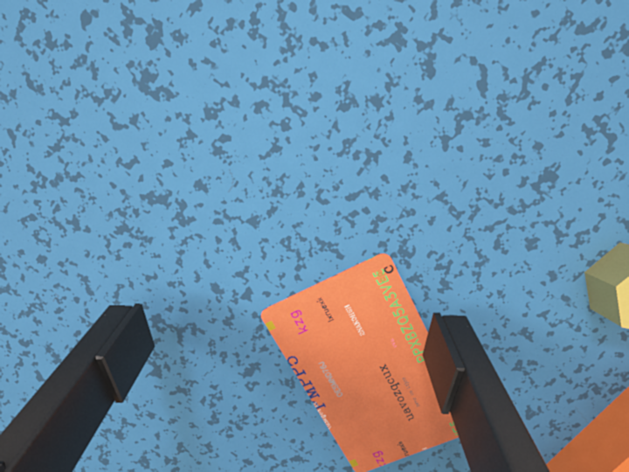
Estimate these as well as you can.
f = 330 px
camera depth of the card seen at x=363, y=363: 12.9 cm
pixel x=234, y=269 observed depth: 12.3 cm
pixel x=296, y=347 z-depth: 12.8 cm
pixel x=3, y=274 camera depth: 12.7 cm
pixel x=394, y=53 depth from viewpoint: 10.3 cm
